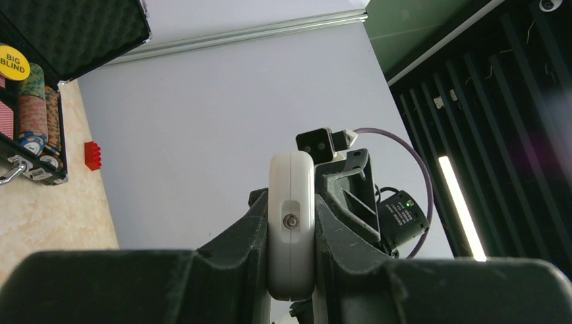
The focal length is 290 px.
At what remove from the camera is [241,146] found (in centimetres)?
88.0

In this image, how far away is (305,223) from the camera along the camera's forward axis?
4.06 inches

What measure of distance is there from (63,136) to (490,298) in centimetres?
65.4

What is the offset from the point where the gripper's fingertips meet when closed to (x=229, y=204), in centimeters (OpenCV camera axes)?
(-17.8, 10.4, 69.2)

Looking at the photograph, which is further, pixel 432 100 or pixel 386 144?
pixel 432 100

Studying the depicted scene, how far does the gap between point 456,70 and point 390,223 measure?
233.3 centimetres

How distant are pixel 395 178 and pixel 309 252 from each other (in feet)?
3.085

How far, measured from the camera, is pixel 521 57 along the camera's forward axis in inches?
70.96

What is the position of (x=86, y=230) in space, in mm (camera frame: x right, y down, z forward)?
(-411, 137, 579)

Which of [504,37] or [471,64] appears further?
[471,64]

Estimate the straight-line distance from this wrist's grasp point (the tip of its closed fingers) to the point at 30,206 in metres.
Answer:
0.489

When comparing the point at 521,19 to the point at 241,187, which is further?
the point at 521,19

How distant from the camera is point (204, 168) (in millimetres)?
846

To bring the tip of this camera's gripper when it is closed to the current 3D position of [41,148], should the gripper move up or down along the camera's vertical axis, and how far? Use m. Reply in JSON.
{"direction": "up", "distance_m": 0.041}

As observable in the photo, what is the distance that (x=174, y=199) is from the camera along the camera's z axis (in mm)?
814

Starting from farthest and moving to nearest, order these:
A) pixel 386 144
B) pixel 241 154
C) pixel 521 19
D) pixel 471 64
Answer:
pixel 471 64
pixel 521 19
pixel 386 144
pixel 241 154

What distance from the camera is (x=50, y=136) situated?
0.475 meters

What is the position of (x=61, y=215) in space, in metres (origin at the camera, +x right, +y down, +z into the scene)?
(-0.404, 0.095, 0.508)

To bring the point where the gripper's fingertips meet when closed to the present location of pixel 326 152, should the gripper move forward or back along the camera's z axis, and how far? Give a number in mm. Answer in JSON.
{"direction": "forward", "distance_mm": 198}

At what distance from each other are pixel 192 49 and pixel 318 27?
42.9cm

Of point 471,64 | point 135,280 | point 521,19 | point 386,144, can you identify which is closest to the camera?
point 135,280

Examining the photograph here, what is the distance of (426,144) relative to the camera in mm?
2621

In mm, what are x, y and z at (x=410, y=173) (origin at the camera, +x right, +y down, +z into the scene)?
(407, 40, 990)

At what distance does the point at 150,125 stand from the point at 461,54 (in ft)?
7.392

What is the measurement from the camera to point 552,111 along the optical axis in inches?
69.66

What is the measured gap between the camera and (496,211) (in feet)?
7.289

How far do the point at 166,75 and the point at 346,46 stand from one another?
605 millimetres
